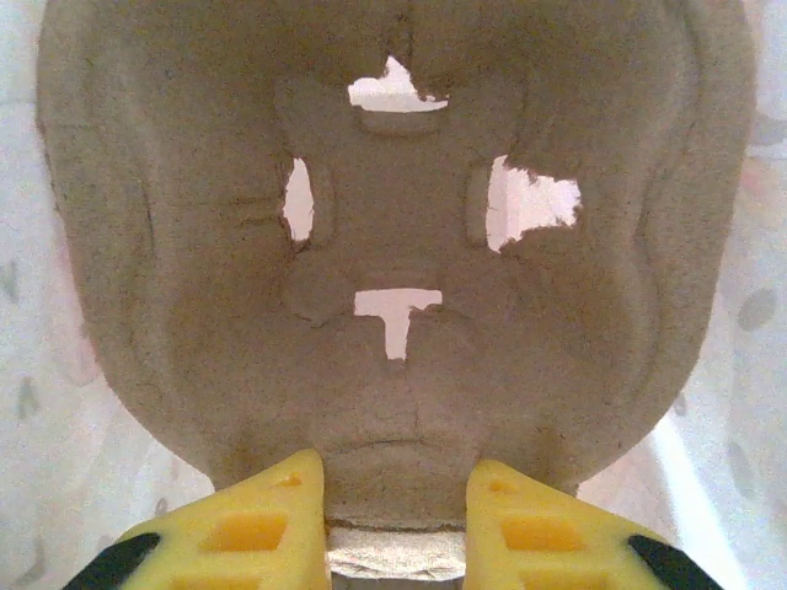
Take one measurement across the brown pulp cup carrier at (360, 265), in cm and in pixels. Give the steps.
Physical span ≈ 10.6 cm
Endpoints: (73, 265), (718, 265)
Apparent span = 718 - 73 = 645 px
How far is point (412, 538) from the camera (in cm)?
8.6
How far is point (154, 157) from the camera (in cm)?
8.4
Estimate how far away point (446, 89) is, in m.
0.105
